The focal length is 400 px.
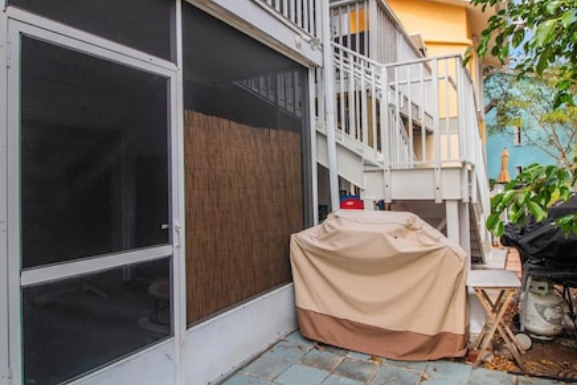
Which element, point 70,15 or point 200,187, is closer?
point 70,15

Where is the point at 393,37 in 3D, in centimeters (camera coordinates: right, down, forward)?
(181, -265, 664)

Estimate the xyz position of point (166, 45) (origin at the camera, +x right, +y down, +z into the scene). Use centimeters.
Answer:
(-79, -96, 265)

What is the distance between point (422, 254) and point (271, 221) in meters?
1.35

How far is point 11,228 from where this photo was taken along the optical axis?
183 centimetres

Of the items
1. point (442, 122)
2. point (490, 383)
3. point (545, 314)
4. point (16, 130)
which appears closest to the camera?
point (16, 130)

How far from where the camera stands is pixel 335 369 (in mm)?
3047

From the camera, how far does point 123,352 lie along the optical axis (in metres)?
2.35

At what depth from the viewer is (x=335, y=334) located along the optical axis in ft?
11.3

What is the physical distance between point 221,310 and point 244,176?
1.05 m

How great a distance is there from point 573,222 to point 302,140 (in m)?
2.76

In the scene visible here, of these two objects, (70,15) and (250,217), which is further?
(250,217)

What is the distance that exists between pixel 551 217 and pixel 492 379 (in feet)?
6.27

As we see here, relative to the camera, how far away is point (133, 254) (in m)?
2.38

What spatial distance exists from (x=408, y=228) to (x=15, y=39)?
2.76 m

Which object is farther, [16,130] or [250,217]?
[250,217]

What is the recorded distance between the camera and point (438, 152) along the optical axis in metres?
3.86

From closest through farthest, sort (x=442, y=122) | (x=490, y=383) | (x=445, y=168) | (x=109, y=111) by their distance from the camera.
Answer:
1. (x=109, y=111)
2. (x=490, y=383)
3. (x=445, y=168)
4. (x=442, y=122)

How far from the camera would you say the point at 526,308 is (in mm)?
3407

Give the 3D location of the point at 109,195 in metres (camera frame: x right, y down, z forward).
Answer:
(-0.96, 0.01, 2.25)

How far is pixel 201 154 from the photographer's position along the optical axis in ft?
9.48

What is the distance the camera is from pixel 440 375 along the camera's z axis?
289 cm

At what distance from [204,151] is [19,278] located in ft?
4.51
